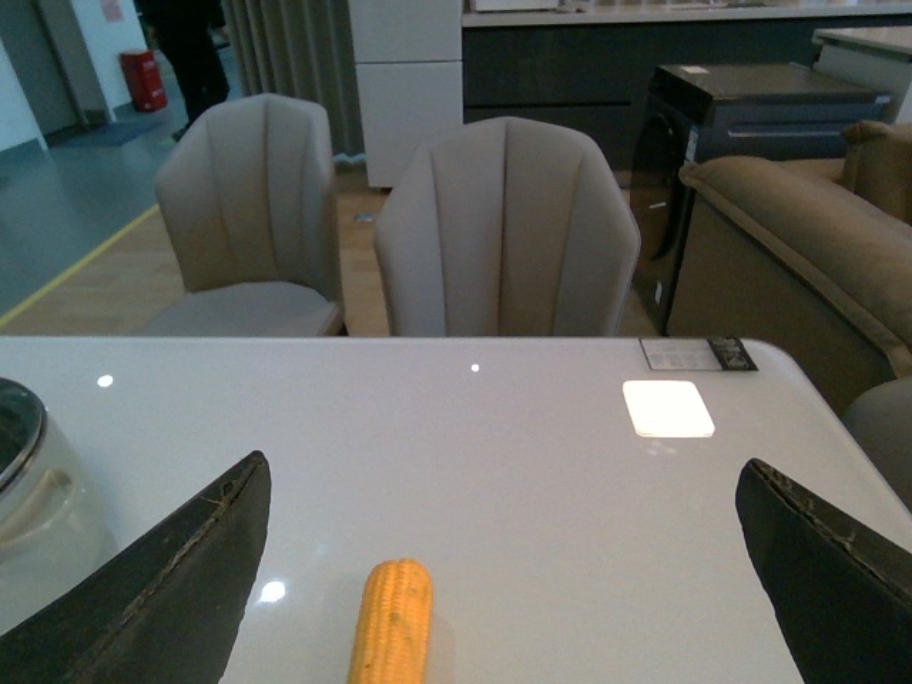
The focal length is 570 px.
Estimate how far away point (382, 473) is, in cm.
57.8
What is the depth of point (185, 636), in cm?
7.4
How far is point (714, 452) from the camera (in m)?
0.60
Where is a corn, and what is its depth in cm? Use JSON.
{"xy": [392, 622], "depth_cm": 37.2}
